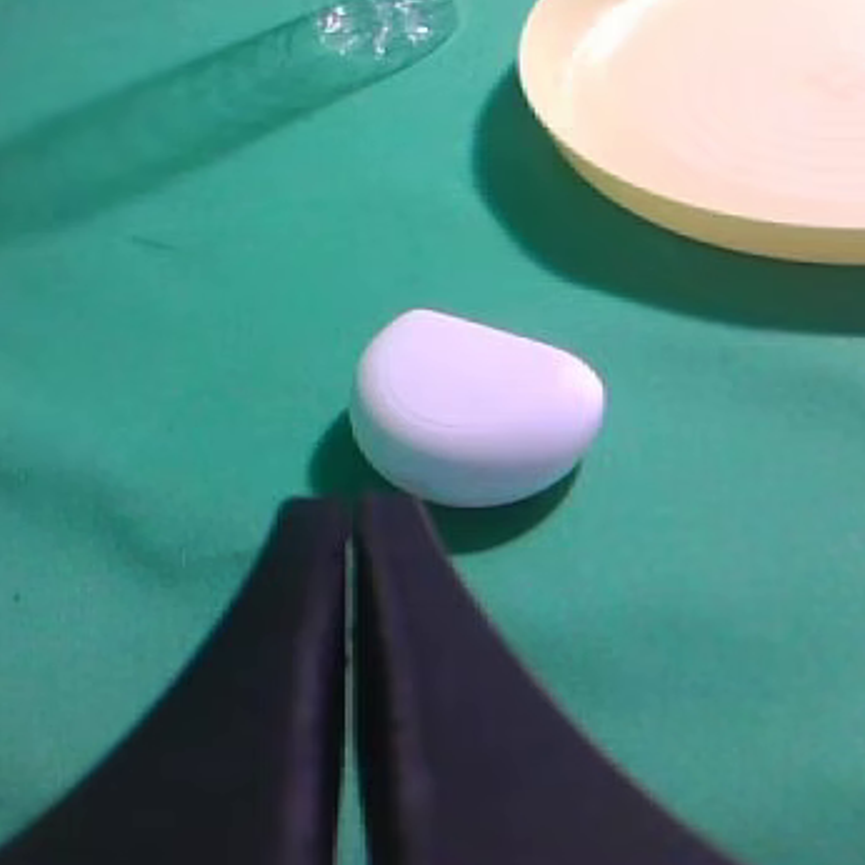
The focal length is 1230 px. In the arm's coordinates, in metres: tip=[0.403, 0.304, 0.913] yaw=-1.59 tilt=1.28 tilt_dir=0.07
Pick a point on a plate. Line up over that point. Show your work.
Plate: at (818, 71)
Spot straight below the gripper: below the image
Error right in the image ≈ 0.114 m
Error up in the image ≈ 0.254 m
Image right, in the arm's axes = (cos(yaw), sin(yaw)) = (cos(-1.59), sin(-1.59)) = (-0.019, -1.000)
Image up, in the arm's axes = (-sin(yaw), cos(yaw)) = (1.000, -0.019)
Move = error right * image right + error up * image up = 0.114 * (-0.019, -1.000) + 0.254 * (1.000, -0.019) = (0.252, -0.119) m
Goal = tip + move = (0.403, 0.304) + (0.252, -0.119) = (0.655, 0.185) m
Distance to move = sqrt(0.252^2 + (-0.119)^2) = 0.279 m
Lined up already (within 0.02 m)? 0.279 >= 0.02, so no
